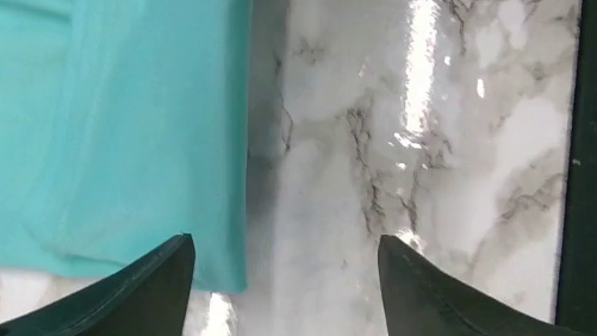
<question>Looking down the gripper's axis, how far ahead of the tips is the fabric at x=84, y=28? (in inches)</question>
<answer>4.9 inches.</answer>
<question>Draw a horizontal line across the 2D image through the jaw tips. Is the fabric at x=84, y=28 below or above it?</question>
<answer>Above.</answer>
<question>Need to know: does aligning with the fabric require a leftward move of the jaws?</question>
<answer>Yes.</answer>
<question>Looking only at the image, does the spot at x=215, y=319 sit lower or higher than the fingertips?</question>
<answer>Lower.</answer>
